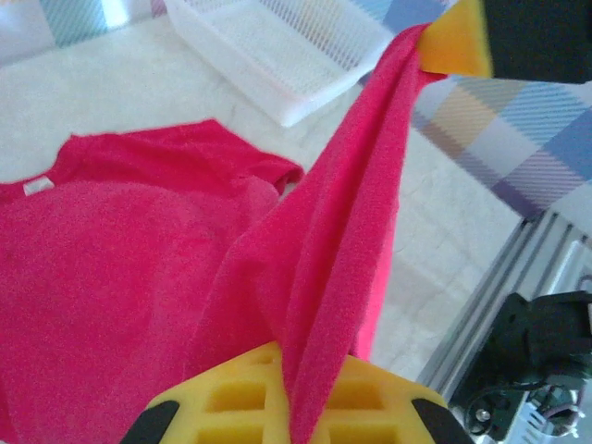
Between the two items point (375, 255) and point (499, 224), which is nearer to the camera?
point (375, 255)

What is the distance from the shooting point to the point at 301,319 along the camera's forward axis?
0.078m

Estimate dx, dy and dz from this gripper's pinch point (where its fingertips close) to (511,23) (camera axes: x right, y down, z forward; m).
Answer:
(0.082, -0.110, 0.041)

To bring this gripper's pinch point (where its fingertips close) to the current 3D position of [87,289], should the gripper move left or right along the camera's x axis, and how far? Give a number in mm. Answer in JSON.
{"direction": "left", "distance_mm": 214}

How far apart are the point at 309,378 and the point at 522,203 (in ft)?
2.442

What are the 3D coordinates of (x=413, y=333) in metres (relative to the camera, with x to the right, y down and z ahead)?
(0.159, 0.142, 0.466)

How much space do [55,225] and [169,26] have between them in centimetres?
42.9

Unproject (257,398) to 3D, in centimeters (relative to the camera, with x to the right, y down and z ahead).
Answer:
(-0.7, 3.4, 7.1)

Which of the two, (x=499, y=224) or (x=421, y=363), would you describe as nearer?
(x=421, y=363)

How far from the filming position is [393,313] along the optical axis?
1.554 feet

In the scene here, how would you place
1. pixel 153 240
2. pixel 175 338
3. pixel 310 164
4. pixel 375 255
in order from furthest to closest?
pixel 310 164, pixel 153 240, pixel 175 338, pixel 375 255

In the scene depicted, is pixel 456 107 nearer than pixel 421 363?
No

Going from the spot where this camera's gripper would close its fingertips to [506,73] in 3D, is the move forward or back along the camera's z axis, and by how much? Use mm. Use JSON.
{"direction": "forward", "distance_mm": 48}

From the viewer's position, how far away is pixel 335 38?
0.661 metres

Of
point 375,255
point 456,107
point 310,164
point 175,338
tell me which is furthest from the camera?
point 456,107

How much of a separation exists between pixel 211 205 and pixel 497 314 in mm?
419

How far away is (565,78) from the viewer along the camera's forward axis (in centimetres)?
13.5

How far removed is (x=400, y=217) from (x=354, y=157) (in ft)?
1.614

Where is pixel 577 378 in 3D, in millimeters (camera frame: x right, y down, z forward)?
(281, 152, 353)

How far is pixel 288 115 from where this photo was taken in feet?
1.779

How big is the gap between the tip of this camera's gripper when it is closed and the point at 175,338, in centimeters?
31.1

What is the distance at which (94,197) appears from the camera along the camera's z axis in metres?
0.429

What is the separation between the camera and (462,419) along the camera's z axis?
419mm

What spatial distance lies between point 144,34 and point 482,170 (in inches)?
25.92

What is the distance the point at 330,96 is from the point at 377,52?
0.103m

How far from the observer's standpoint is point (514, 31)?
13.4 centimetres

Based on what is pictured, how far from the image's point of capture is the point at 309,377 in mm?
65
